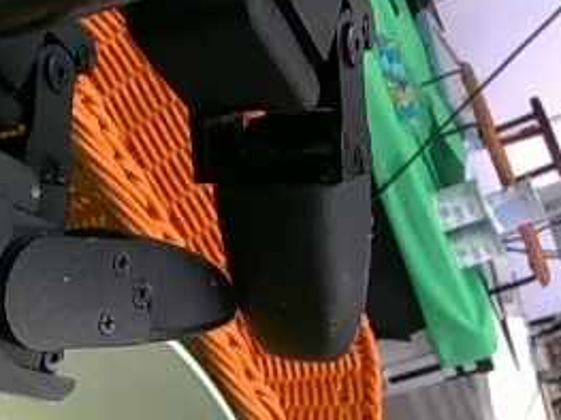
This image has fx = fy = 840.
| camera distance pixel (210, 350) minus pixel (180, 295) | 5.7 inches |
| farther from camera (pixel (440, 109) vs pixel (156, 178)) | Pixel (440, 109) |
| pixel (158, 165) camera depth | 17.5 inches |
| pixel (293, 65) distance to camera | 5.3 inches |
| est. distance pixel (156, 178) to pixel (158, 165) | 0.3 inches |
| straight-line distance pixel (293, 65) to pixel (210, 350) | 7.3 inches |
| pixel (440, 352) depth from viewpoint | 41.6 inches |
